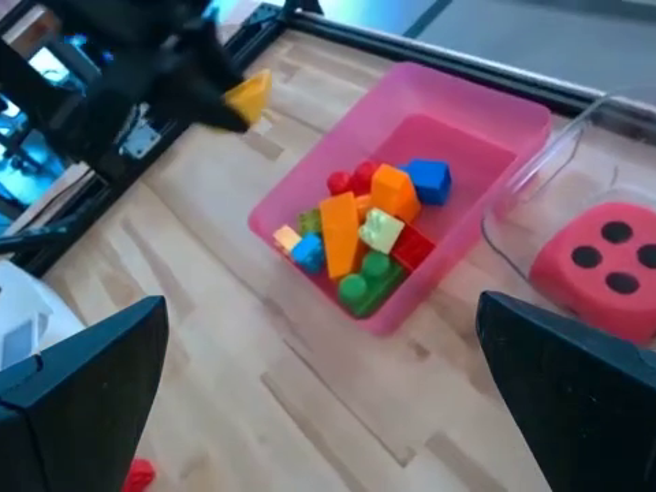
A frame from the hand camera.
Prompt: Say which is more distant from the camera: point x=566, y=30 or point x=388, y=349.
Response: It's point x=566, y=30.

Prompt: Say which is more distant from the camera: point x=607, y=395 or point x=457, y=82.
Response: It's point x=457, y=82.

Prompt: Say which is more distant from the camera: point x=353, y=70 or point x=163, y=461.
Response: It's point x=353, y=70.

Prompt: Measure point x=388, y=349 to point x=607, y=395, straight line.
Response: Around 13.6 inches.

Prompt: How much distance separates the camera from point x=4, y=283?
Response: That's 22.9 inches.

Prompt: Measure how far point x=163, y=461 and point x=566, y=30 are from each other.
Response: roughly 74.5 inches

